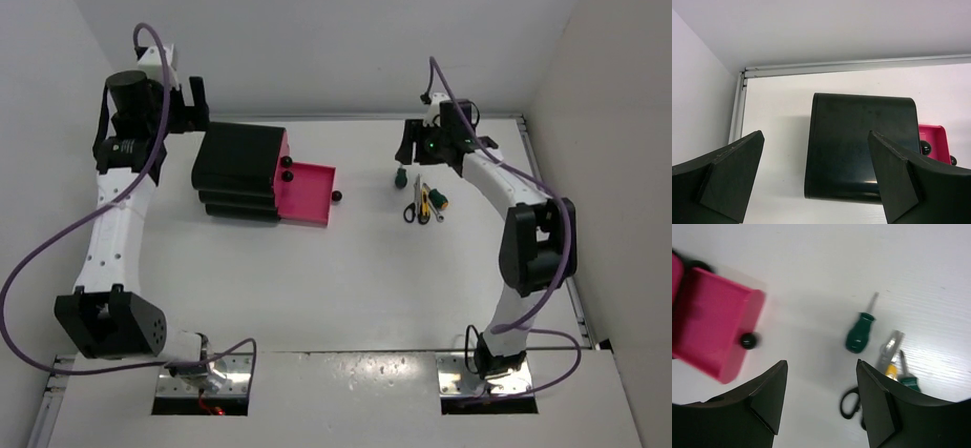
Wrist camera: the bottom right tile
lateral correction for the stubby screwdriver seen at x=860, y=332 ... right by 54 mm
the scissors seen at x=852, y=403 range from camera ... 288 mm
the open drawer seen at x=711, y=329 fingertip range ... 302 mm
